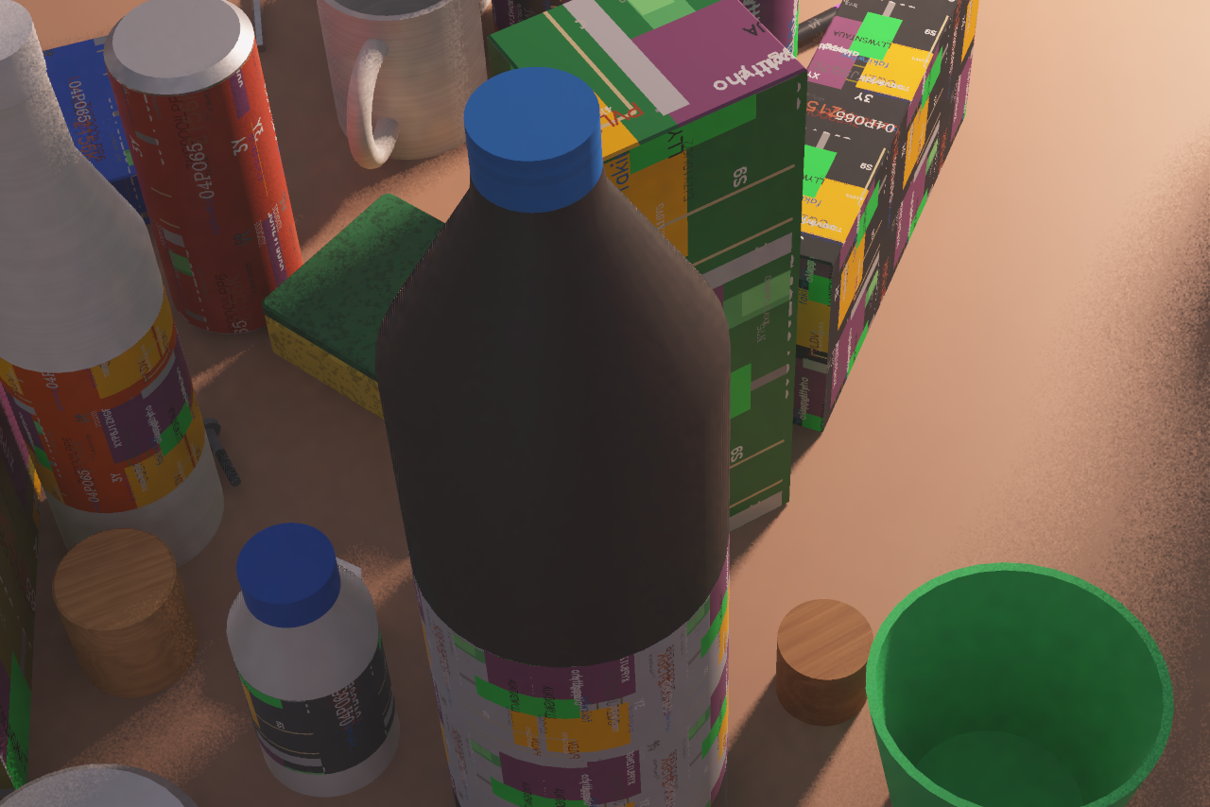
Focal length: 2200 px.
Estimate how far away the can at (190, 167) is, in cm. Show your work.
Physical span: about 5.2 cm
Opposite edges: (138, 179), (278, 149)
Apparent span = sqrt((278 - 138)^2 + (179 - 149)^2) = 143 px
Distance = focal length * physical span / apparent span = 2200 * 5.2 / 143 = 80.0 cm
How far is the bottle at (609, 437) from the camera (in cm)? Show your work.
Physical span: about 8.5 cm
Opposite edges: (388, 437), (729, 437)
Apparent span = 729 - 388 = 341 px
Distance = focal length * physical span / apparent span = 2200 * 8.5 / 341 = 54.8 cm
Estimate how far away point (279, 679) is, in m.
0.675
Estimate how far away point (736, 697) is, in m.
0.748
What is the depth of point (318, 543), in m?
0.670
